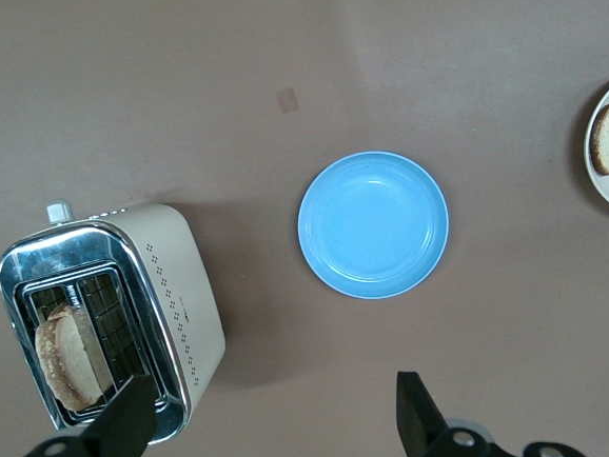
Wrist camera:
Kindly provide the distance between the spot at x=74, y=368 and the spot at x=67, y=64. In mm, please. Roughly is fine. Format: JSON
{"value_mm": 404}
How far from the camera would you say the spot at x=184, y=88 is? In mm, please. Roughly is fine. Format: JSON
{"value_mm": 548}
Find out if the spot at x=558, y=399 is farther than 810 millimeters from the camera
Format: JSON
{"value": false}
Which one is deeper in the image, the spot at x=74, y=368 or the spot at x=109, y=124? Format: JSON
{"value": "spot at x=109, y=124"}
i need the depth for the spot at x=67, y=64
In mm, please. Roughly is fine. Format: JSON
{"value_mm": 550}
Would the spot at x=562, y=233 be more than 900 millimeters from the camera in this shot? Format: JSON
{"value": false}
Estimate how far the spot at x=558, y=399 lies from the spot at x=218, y=197 in the physical scene. In mm, please. Roughly is fine. Format: JSON
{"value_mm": 577}
distance camera the spot at x=218, y=197
In mm, please. Roughly is fine. Format: JSON
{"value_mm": 570}
